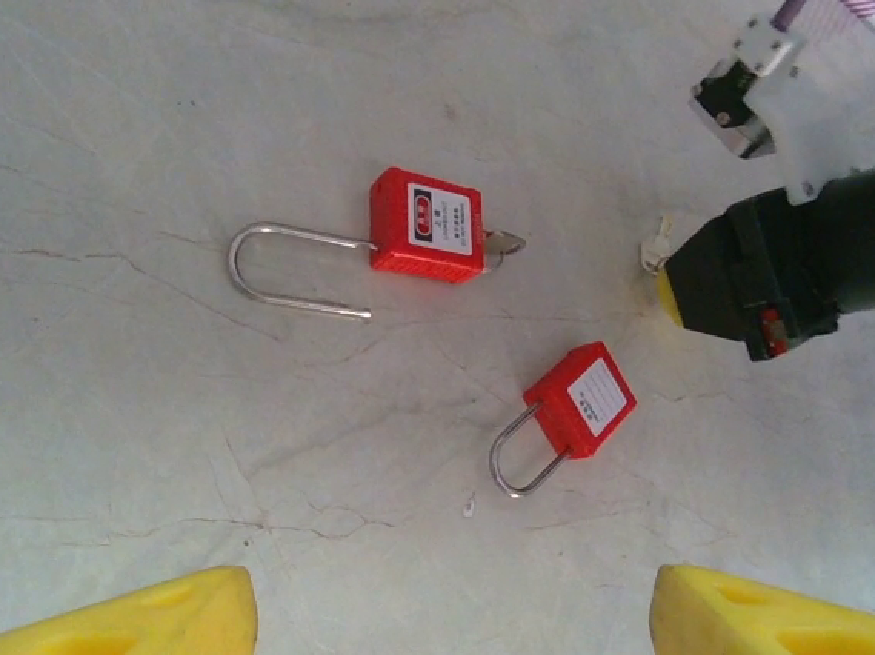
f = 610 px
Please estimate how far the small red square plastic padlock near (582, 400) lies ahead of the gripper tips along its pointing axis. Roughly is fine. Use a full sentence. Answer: The axial distance from the jaws to the small red square plastic padlock near (582, 400) is 7 inches.
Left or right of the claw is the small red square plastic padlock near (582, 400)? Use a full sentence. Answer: With the gripper as reference, the small red square plastic padlock near (582, 400) sits to the right.
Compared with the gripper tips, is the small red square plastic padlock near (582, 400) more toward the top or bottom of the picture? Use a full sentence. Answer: The small red square plastic padlock near (582, 400) is nearer the top of the picture than the gripper tips.
